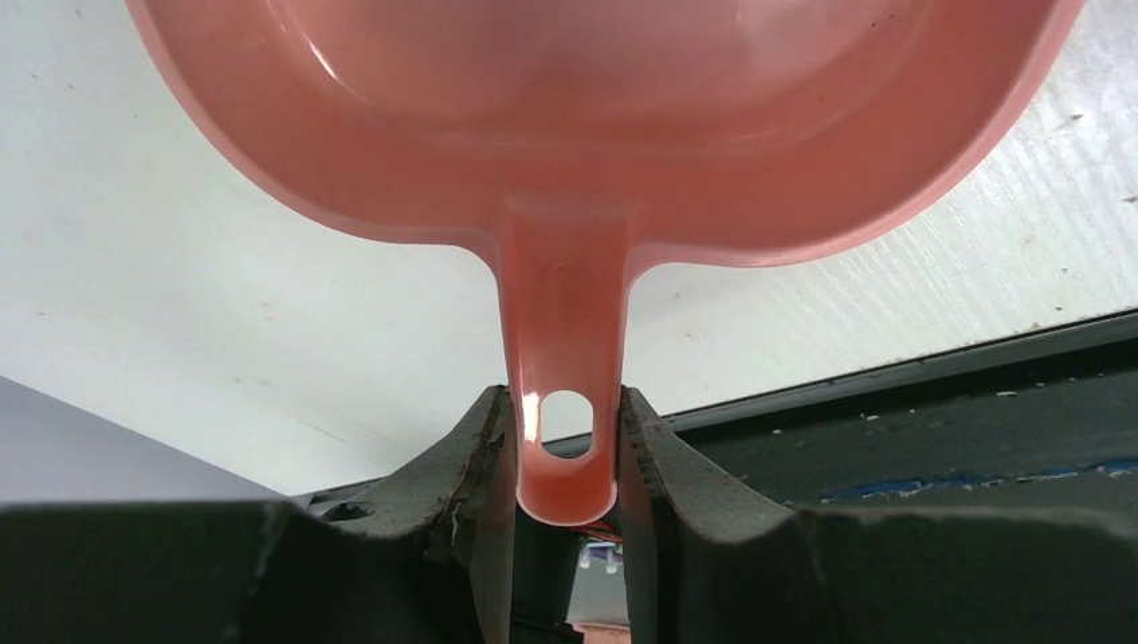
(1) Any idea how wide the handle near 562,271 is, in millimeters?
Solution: Around 24 mm
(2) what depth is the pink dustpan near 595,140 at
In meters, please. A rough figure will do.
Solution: Around 0.13 m
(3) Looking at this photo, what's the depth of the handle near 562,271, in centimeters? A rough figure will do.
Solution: Around 12 cm
